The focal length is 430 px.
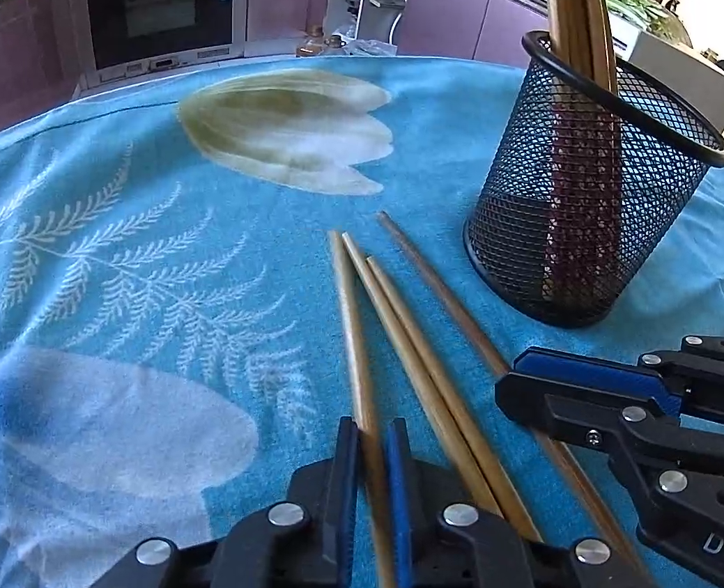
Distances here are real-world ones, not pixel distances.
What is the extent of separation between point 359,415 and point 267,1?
7.606 feet

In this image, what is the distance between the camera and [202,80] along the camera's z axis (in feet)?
0.74

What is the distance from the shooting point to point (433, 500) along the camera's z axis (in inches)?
3.28

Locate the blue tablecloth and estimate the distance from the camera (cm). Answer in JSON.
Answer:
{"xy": [86, 292], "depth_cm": 13.9}

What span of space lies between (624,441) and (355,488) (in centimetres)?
6.7

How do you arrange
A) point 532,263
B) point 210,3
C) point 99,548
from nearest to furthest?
point 99,548 < point 532,263 < point 210,3

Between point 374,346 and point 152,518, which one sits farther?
point 374,346

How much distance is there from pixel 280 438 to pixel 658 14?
89.6 centimetres

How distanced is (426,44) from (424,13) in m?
0.10

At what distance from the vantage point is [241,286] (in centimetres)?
15.2

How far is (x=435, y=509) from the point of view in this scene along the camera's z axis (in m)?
0.08

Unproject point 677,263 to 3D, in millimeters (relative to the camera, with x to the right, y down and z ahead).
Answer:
(187, -22, 205)

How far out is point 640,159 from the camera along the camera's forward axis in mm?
104

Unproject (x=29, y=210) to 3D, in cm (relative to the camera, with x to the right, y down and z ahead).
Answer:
(-15.6, -4.3, 15.4)

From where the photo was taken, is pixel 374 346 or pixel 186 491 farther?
pixel 374 346

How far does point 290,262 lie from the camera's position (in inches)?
6.42

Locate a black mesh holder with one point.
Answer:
[588, 223]

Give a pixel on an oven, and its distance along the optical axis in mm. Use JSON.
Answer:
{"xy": [163, 7], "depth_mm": 1583}

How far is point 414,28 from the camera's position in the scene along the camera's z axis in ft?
3.76

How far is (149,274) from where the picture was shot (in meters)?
0.15
